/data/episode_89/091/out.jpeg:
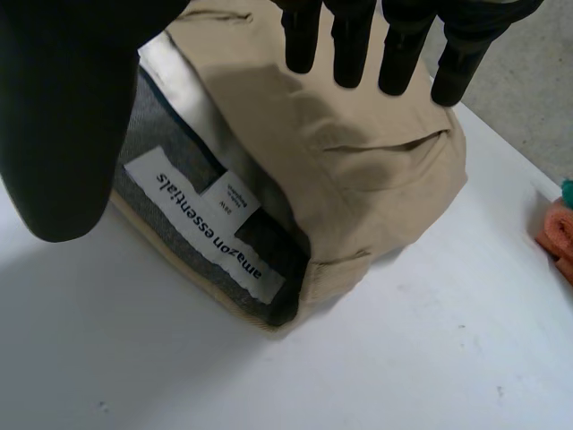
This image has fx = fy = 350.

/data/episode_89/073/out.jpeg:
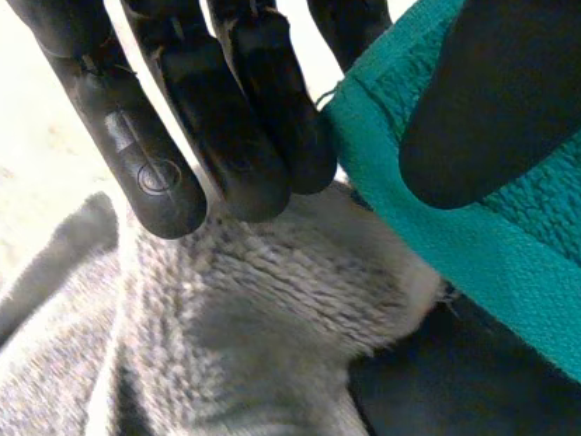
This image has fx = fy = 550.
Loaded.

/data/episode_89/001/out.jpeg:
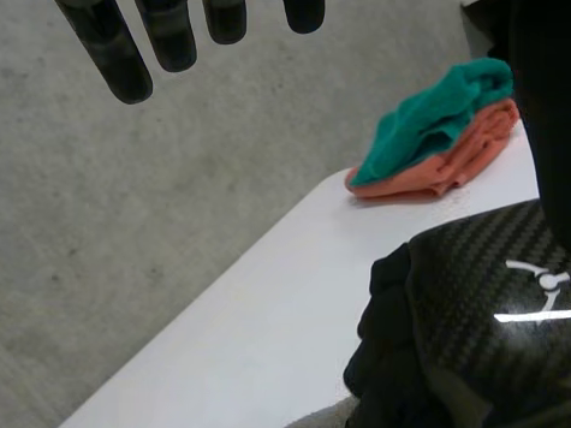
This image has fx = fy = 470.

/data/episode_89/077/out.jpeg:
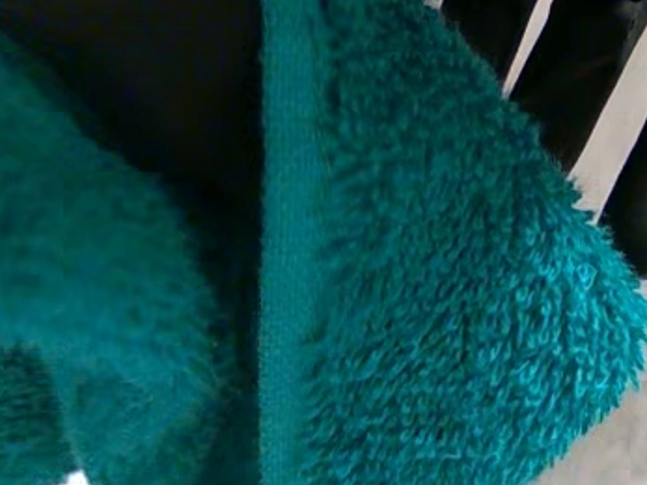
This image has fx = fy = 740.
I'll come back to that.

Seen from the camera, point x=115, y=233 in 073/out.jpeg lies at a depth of 223 millimetres.
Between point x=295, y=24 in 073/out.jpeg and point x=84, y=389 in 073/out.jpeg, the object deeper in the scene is point x=295, y=24 in 073/out.jpeg.
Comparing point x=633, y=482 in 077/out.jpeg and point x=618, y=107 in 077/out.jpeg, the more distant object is point x=618, y=107 in 077/out.jpeg.
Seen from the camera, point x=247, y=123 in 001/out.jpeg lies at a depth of 878 millimetres.
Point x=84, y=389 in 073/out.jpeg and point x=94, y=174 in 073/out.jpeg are 419 millimetres apart.
